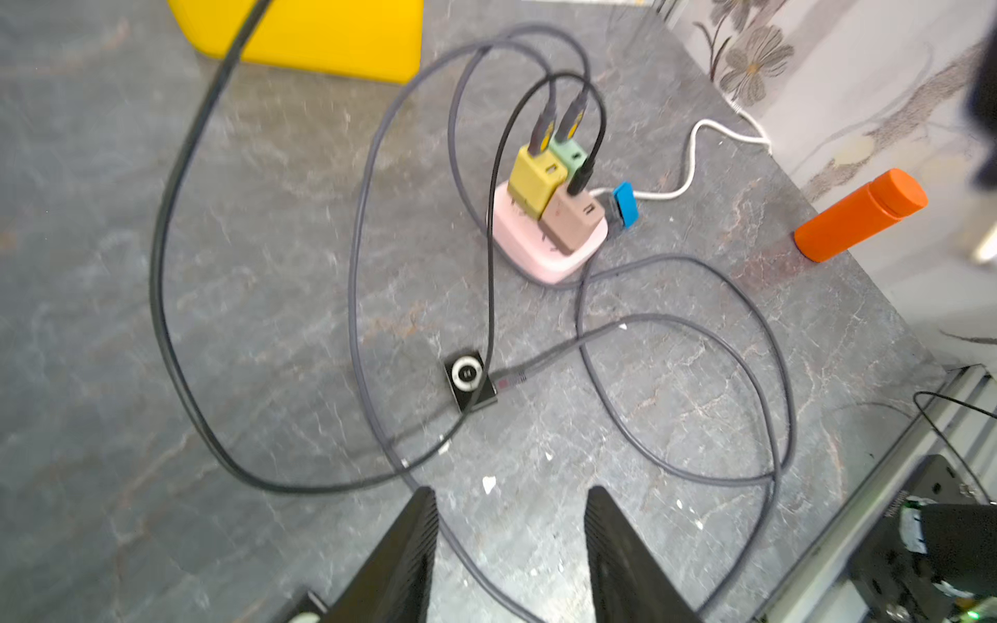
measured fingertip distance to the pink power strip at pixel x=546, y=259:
0.223 m
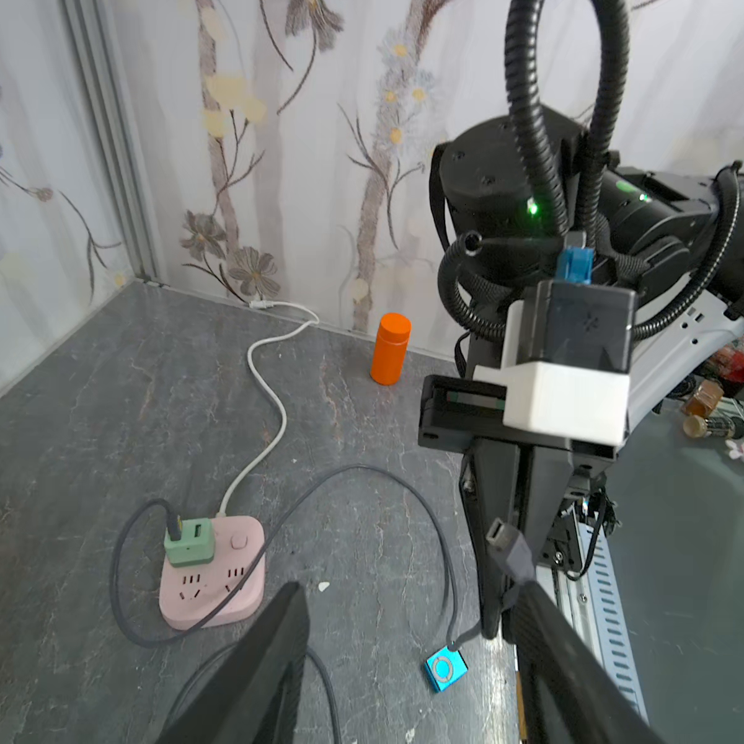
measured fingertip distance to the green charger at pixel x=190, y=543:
0.391 m
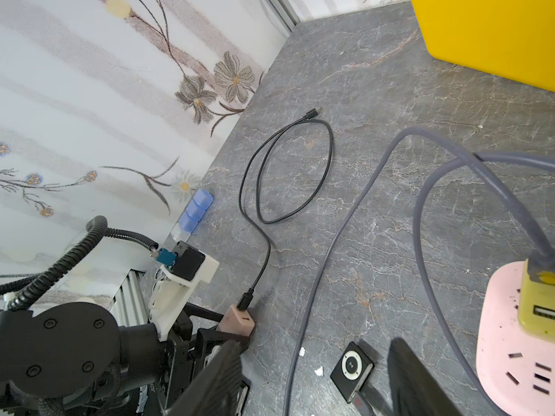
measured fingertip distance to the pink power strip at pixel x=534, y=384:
0.164 m
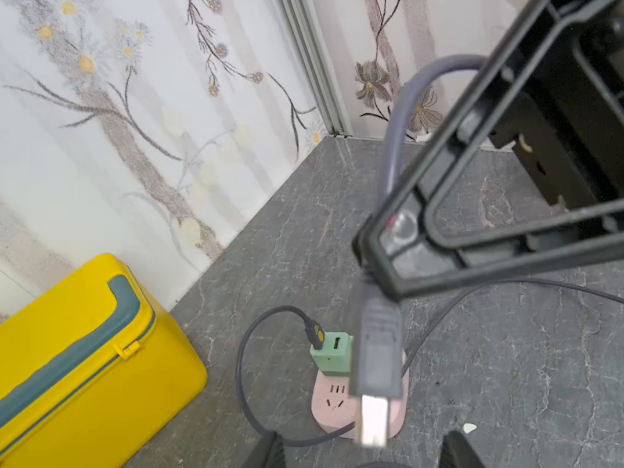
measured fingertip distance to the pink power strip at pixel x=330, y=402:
0.332 m
